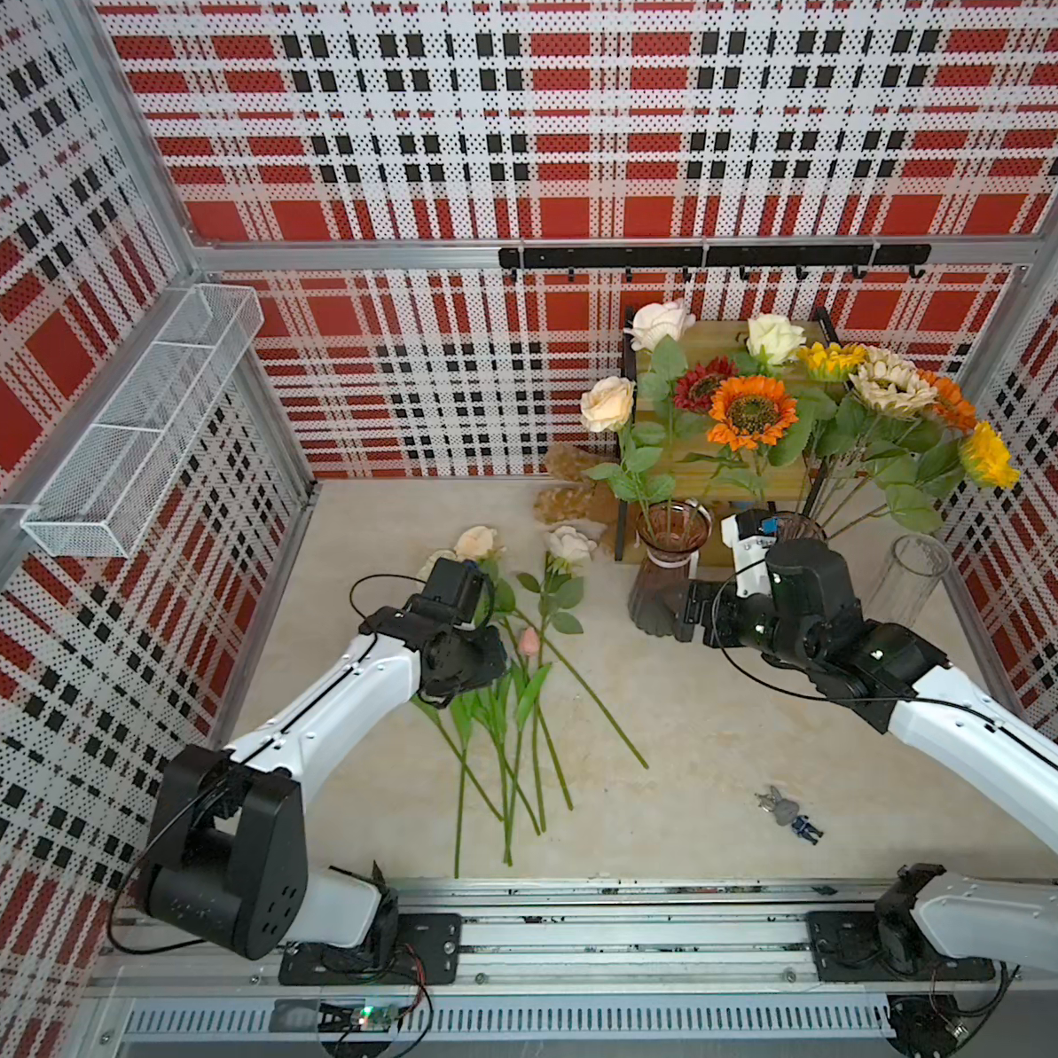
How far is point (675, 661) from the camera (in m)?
1.008
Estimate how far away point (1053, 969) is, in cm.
51.5
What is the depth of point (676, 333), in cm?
80.4
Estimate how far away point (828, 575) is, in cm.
55.5
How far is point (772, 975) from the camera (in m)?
0.747
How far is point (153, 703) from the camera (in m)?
0.856
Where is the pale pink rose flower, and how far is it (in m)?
(661, 326), 0.796 m
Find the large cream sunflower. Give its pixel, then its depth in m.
(887, 379), 0.756 m
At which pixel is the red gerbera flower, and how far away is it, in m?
(693, 386), 0.790 m
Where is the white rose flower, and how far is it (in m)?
(774, 339), 0.801 m
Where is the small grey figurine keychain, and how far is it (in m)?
(785, 811), 0.835 m
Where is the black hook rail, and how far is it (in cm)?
(557, 257), 90.2 cm
